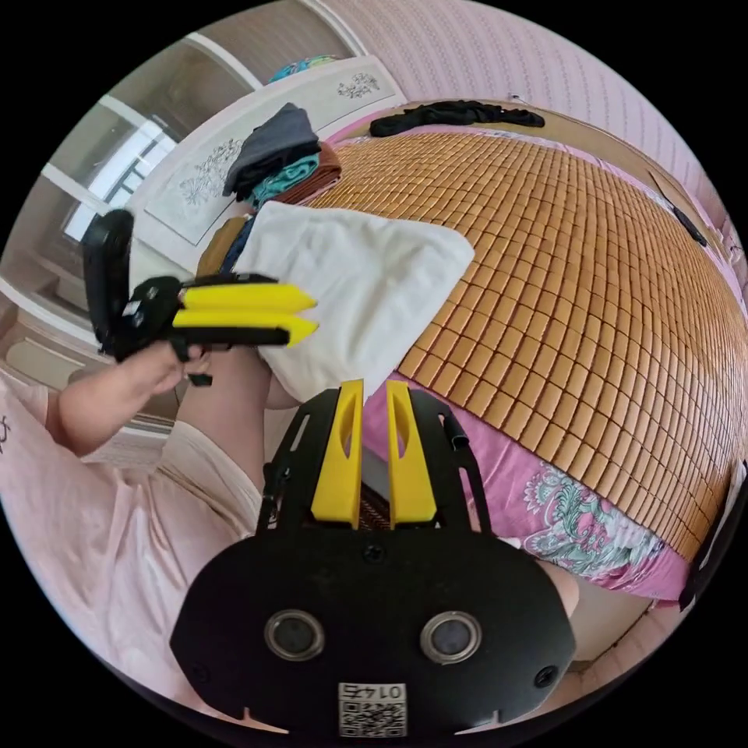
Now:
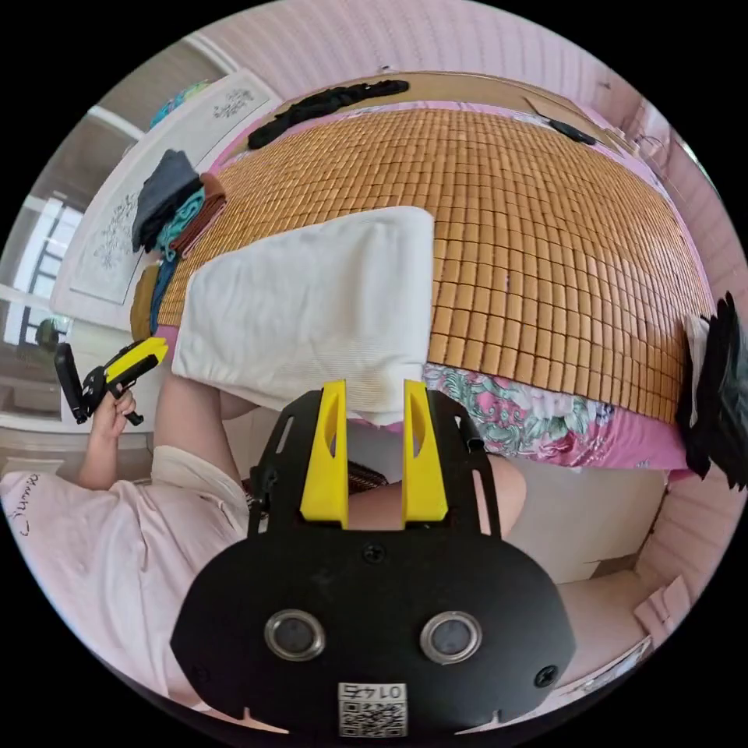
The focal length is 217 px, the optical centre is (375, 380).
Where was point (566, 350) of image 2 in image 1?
[661, 483]
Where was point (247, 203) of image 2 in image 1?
[365, 186]
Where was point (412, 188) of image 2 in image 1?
[567, 241]
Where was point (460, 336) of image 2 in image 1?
[591, 444]
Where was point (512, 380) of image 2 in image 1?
[612, 505]
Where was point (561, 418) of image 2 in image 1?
[629, 550]
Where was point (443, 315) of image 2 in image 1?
[583, 413]
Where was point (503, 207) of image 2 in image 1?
[650, 303]
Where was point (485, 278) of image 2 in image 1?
[628, 383]
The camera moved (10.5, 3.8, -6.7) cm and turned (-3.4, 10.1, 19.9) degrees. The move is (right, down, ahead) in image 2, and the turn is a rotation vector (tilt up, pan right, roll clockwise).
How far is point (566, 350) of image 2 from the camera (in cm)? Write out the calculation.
In image 1: (661, 483)
Lens distortion: too large to triangulate
Depth ~ 23.2 cm
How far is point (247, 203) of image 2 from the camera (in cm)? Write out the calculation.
In image 1: (365, 186)
Lens distortion: too large to triangulate
Depth ~ 44.7 cm
